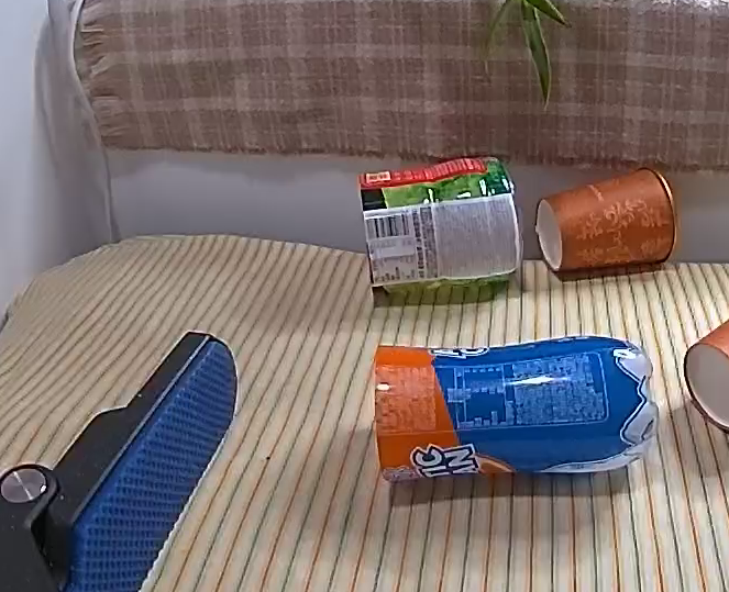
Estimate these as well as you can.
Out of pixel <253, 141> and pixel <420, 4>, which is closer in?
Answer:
Pixel <420, 4>.
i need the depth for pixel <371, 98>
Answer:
About 472 millimetres.
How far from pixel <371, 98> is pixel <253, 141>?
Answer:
About 102 millimetres.
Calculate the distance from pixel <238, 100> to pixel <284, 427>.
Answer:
About 262 millimetres.
